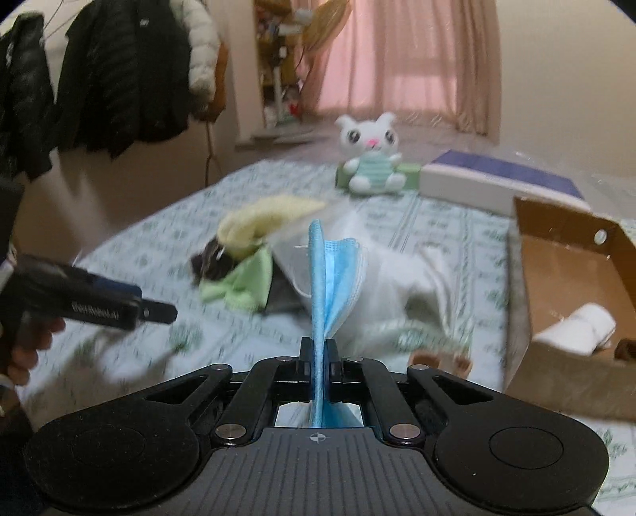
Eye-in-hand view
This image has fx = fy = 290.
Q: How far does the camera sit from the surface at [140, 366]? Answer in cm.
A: 24.3 centimetres
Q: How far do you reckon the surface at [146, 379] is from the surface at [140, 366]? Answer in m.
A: 0.021 metres
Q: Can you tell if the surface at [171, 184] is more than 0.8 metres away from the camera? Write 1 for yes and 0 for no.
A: 1
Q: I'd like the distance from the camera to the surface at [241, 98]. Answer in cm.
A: 156.0 centimetres
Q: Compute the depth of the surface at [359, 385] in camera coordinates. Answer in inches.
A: 3.5 inches
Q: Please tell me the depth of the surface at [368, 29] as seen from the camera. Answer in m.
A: 1.565 metres
